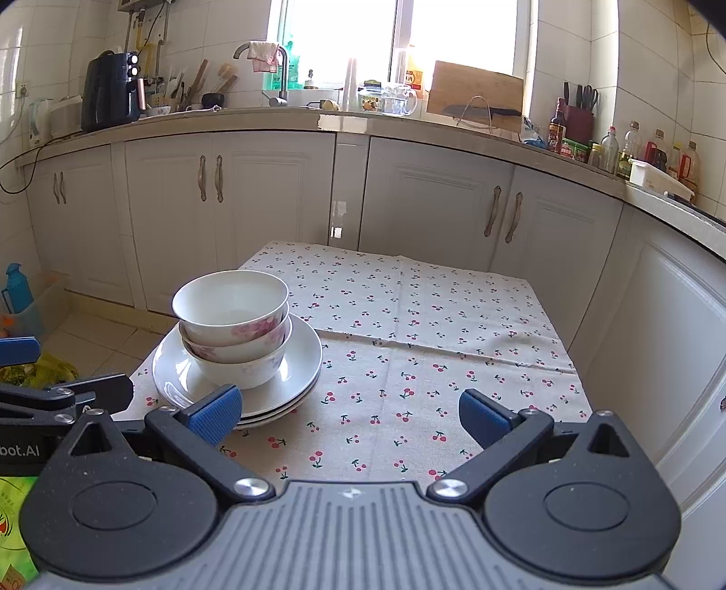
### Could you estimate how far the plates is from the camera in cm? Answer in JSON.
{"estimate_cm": 35}

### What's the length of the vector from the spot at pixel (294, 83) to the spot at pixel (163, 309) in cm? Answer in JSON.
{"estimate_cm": 106}

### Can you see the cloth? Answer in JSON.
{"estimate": true}

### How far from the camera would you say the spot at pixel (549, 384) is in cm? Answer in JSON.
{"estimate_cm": 37}

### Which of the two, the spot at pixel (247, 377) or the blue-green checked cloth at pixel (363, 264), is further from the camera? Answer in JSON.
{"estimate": null}

